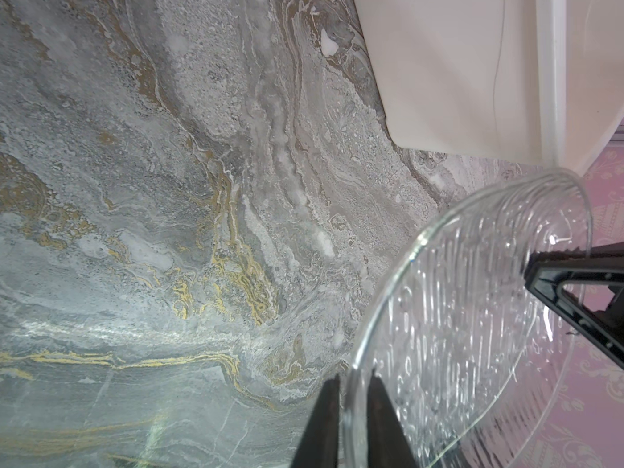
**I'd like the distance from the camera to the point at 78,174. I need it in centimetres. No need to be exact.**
Roughly 21 centimetres from the viewpoint.

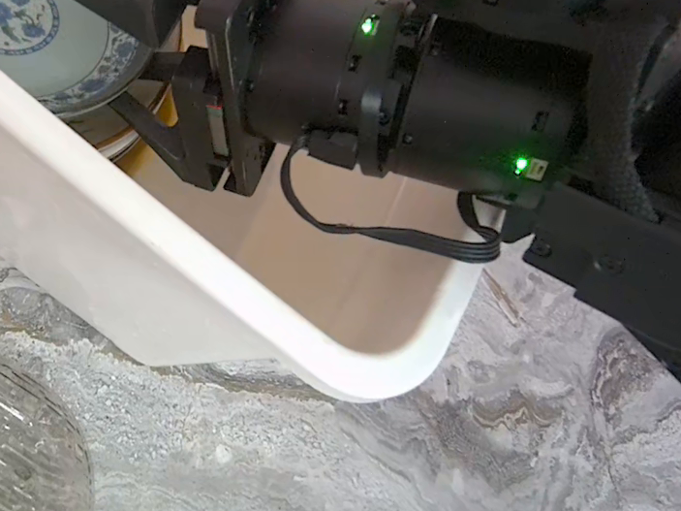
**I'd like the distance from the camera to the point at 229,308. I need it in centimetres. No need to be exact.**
Roughly 21 centimetres from the viewpoint.

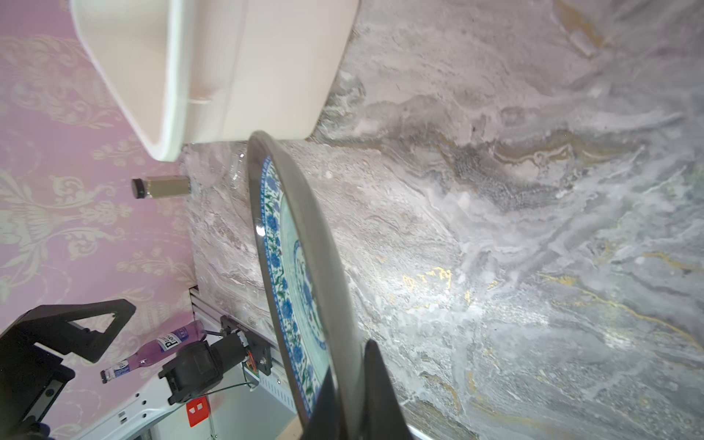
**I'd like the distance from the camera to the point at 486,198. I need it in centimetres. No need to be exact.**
Roughly 23 centimetres from the viewpoint.

